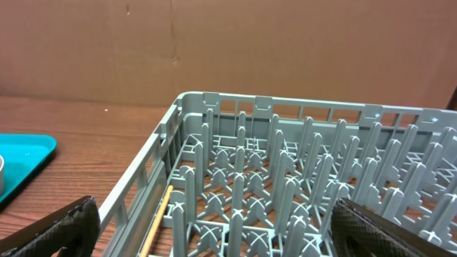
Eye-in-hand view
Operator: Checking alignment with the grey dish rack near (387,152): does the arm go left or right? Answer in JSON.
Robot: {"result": "right"}
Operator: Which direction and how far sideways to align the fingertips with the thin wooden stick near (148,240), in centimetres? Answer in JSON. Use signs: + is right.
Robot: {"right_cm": -7.0}
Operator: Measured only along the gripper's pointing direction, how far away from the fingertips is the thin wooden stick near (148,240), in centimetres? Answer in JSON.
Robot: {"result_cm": 10.9}
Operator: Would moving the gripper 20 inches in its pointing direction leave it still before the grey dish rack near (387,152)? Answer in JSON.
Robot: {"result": false}
